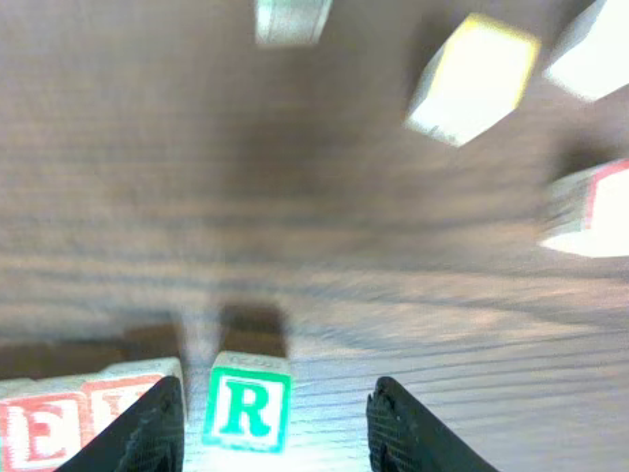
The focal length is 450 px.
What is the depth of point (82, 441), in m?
0.157
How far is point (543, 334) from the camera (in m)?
0.195
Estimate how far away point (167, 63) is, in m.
0.197
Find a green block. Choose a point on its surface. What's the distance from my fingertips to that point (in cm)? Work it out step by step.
Where the fingertips would meet: at (267, 402), depth ~ 9.5 cm
Green block: at (251, 379), depth ~ 16.0 cm
Ahead = object depth - fingertip depth = 16.0 - 9.5 = 6.5 cm
Right of the fingertips ~ -0.6 cm
Down from the fingertips ~ 1.5 cm
Straight-line distance = sqrt(ahead**2 + right**2 + down**2) = sqrt(6.5**2 + (-0.6)**2 + 1.5**2) = 6.7 cm
